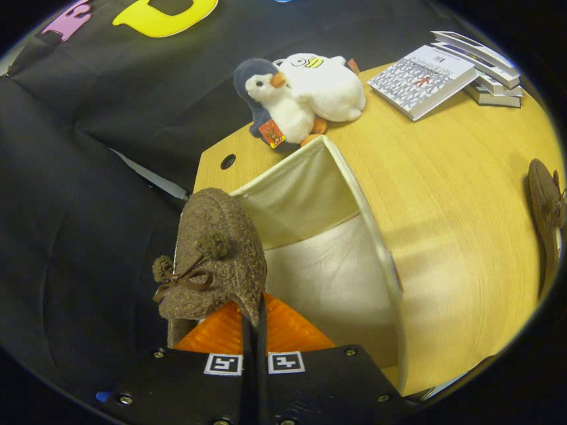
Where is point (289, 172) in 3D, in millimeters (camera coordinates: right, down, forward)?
(6, -43, 199)

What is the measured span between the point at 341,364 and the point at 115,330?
75.1 cm

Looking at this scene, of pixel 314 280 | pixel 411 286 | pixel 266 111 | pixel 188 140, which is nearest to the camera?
pixel 411 286

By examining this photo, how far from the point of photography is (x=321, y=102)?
351 millimetres

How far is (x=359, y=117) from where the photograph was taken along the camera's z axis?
391 millimetres

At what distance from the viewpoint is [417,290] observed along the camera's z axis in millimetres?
222

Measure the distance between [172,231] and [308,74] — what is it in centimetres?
79.3

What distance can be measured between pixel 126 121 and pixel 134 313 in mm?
788

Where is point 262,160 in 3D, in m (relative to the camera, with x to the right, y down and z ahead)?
(-0.047, -0.142, 0.495)

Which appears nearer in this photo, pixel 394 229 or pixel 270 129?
pixel 394 229

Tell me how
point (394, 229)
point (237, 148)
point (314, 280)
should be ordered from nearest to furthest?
point (394, 229)
point (314, 280)
point (237, 148)

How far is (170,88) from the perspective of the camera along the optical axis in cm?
52.1

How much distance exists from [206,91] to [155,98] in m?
0.18

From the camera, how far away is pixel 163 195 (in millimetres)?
829

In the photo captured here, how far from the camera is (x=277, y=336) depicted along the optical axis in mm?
91

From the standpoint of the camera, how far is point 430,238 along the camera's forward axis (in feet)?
0.80

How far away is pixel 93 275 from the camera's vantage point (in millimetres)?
448

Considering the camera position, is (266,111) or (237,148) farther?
(237,148)

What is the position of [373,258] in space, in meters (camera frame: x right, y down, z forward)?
(0.128, 0.073, 0.280)

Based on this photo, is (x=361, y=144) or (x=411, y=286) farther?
(x=361, y=144)

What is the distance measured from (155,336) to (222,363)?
0.75m

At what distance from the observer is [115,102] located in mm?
483

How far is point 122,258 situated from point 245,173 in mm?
535
